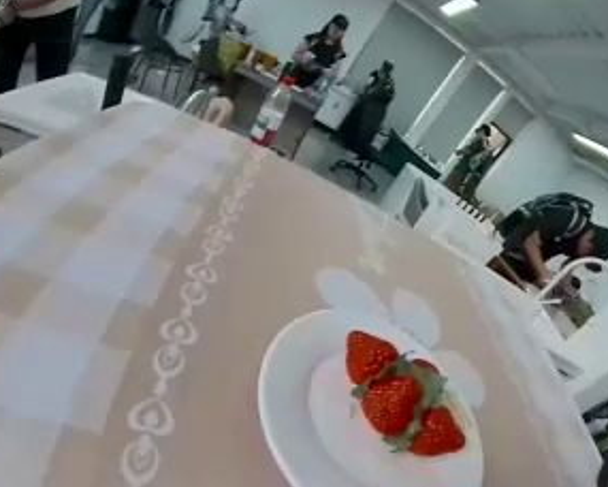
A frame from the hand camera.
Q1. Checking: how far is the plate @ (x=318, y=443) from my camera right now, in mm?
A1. Somewhere near 141 mm.

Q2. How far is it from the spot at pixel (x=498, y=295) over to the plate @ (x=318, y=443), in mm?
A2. Straight line: 416 mm.

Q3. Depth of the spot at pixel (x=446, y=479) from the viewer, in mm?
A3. It's about 142 mm away.

